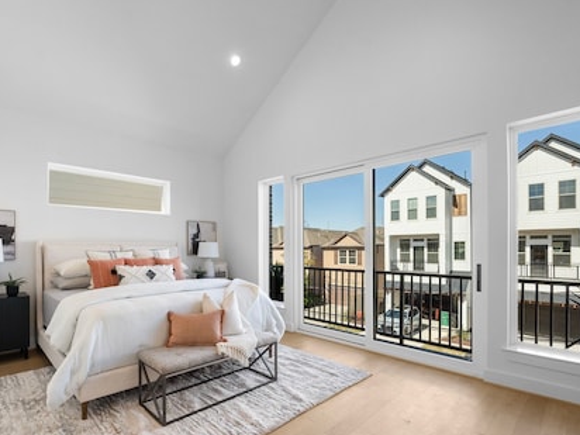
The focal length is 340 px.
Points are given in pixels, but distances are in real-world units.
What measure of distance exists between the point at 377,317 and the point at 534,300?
1.38 m

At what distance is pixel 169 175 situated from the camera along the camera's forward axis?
4872 millimetres

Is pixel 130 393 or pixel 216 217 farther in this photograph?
pixel 216 217

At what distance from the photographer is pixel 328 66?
171 inches

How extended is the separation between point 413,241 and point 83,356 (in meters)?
3.27

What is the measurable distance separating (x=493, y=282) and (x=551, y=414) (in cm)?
101

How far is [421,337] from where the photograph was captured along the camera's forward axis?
378 cm

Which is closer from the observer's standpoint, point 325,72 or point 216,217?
point 325,72

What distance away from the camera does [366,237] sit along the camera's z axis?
3.96m

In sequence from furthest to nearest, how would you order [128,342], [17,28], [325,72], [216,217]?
1. [216,217]
2. [325,72]
3. [17,28]
4. [128,342]

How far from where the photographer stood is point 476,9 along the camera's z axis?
336 centimetres

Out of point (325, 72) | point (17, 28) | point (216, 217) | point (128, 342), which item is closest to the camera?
point (128, 342)

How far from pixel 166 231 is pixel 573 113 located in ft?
14.7

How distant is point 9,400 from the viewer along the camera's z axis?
6.97ft

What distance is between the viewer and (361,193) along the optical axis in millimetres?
4164

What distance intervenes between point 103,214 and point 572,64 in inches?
187

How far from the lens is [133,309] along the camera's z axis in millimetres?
2236

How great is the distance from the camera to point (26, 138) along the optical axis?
138 inches

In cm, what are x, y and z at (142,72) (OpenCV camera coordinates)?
(-170, -163, 379)

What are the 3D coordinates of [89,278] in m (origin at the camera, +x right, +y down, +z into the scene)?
(-2.23, 0.67, 3.37)

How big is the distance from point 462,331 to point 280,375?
6.25ft

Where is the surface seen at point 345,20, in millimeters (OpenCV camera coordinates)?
(569, -2199, 4172)

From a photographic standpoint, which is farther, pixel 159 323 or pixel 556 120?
pixel 556 120
